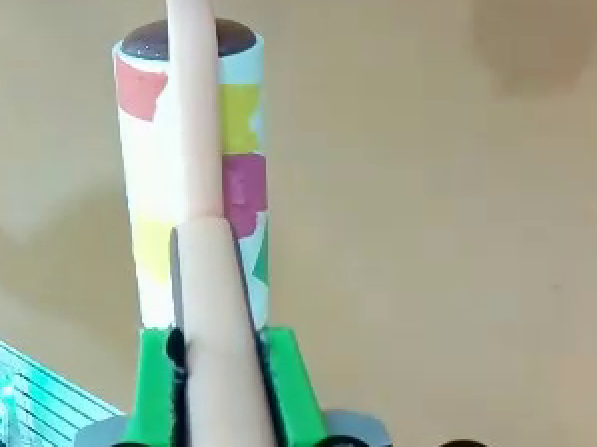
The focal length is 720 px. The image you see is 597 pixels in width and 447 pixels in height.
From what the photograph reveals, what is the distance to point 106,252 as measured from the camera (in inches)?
22.22

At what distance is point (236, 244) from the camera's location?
174mm

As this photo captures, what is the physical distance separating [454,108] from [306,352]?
0.620 ft

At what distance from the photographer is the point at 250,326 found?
15.3 centimetres

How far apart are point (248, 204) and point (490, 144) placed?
202 millimetres

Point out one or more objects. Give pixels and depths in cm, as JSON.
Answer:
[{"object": "roller", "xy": [190, 164], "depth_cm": 17.5}, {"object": "table", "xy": [552, 116], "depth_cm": 33.4}]

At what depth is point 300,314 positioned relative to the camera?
459 millimetres

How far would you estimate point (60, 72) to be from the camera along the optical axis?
542 mm

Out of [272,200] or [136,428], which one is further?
[272,200]

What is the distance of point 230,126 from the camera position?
0.18m

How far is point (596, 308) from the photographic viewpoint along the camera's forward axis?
1.127 ft

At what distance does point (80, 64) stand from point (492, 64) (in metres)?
0.32

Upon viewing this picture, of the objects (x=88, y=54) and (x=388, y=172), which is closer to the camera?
(x=388, y=172)

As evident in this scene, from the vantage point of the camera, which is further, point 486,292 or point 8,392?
point 8,392

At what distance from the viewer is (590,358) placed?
1.150ft

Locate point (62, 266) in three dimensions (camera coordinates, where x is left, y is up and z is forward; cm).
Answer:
(20.4, -3.8, 60.9)

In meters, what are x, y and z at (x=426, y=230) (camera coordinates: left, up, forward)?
(-0.070, -0.004, 0.392)

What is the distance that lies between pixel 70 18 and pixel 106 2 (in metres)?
0.05
